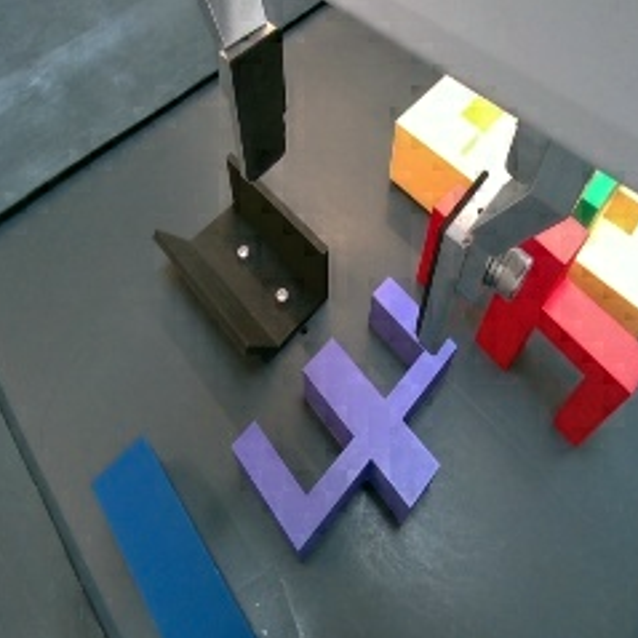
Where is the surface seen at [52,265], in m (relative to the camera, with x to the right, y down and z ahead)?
(-0.243, -0.036, 0.375)

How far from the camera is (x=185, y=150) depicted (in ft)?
1.448

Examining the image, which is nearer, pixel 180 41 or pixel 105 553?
pixel 105 553

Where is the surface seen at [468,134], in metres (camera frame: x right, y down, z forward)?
(0.133, -0.123, 0.370)

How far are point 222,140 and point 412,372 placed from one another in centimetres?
28.7

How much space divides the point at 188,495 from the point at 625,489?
0.308 meters

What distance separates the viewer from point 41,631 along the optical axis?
23.6cm

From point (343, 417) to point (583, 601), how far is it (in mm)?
174

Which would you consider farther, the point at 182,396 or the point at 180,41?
the point at 180,41

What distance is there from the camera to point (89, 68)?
0.488m

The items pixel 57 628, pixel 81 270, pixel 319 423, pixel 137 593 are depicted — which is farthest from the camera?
pixel 81 270

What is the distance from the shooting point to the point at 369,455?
27.1 centimetres

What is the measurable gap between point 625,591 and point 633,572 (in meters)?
0.012

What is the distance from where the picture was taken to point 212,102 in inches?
18.75

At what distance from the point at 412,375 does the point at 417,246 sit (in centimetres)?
12.3

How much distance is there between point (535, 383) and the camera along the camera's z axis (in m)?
0.327

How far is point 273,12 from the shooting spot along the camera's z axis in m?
0.527

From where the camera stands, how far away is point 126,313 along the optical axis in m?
0.353

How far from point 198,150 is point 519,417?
36.1cm

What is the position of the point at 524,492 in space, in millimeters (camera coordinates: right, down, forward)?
(144, 91, 290)

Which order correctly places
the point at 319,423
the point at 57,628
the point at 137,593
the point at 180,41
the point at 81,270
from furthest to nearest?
the point at 180,41, the point at 81,270, the point at 319,423, the point at 137,593, the point at 57,628

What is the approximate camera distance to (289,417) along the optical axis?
0.314m

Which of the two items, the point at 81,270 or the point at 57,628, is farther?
the point at 81,270
